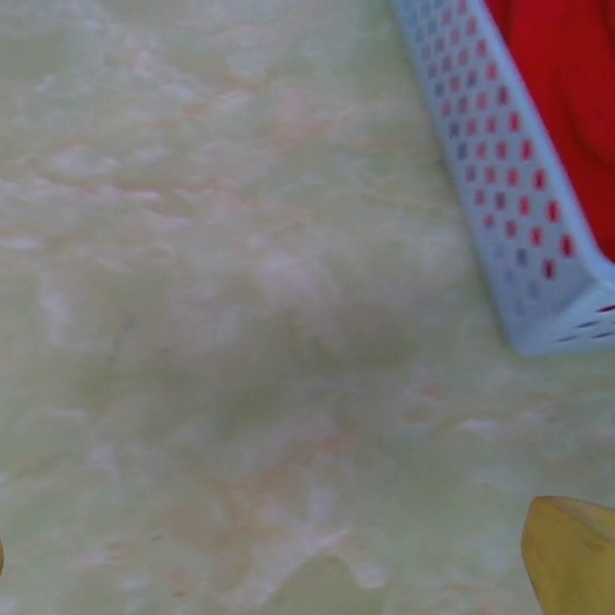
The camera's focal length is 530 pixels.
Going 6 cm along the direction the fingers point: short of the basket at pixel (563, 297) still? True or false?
true
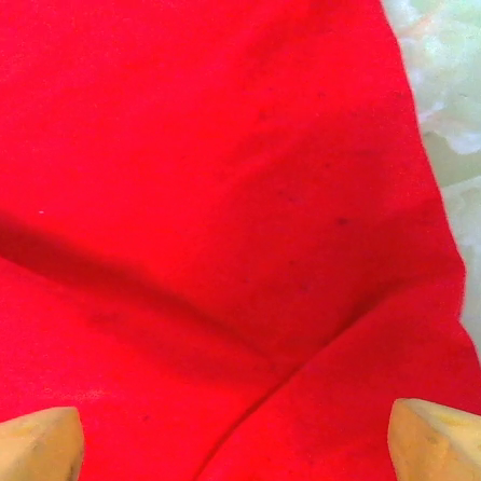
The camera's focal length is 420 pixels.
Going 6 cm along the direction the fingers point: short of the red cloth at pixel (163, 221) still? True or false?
true
